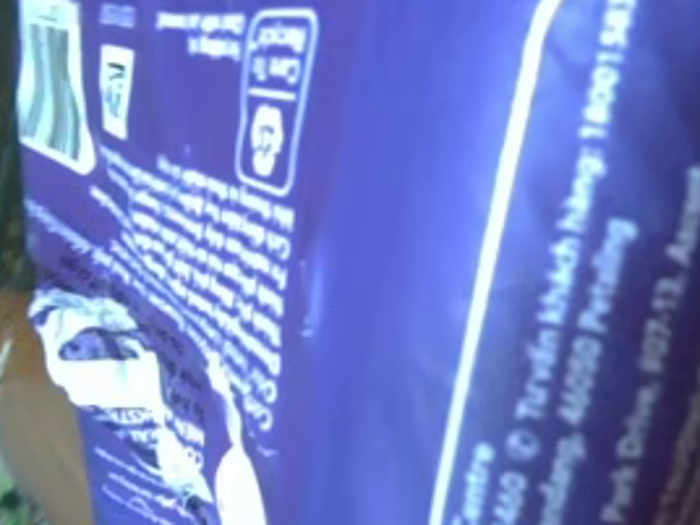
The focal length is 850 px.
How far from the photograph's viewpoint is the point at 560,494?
0.182 ft

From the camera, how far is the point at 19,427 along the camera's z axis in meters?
0.913

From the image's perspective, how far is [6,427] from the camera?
93.9cm

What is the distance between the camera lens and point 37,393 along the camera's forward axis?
2.905 feet

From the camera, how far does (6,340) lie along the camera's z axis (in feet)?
3.162
